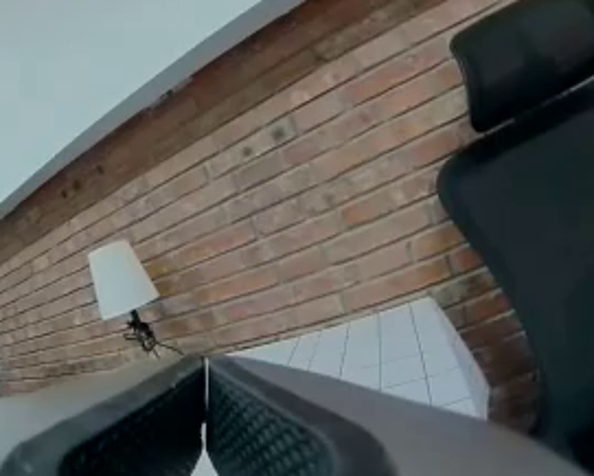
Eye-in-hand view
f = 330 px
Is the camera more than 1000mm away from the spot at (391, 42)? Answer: No.
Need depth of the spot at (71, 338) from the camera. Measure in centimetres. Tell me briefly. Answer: The distance between the lens and the spot at (71, 338) is 101.7cm.
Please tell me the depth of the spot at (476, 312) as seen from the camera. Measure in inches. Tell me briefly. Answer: Along the camera's viewing axis, the spot at (476, 312) is 28.6in out.
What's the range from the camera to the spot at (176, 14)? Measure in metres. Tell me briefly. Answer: The spot at (176, 14) sits 0.591m from the camera.
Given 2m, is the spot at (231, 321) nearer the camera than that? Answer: Yes.
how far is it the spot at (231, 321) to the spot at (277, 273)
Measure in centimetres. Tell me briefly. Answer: Straight-line distance, the spot at (231, 321) to the spot at (277, 273): 18.7cm.
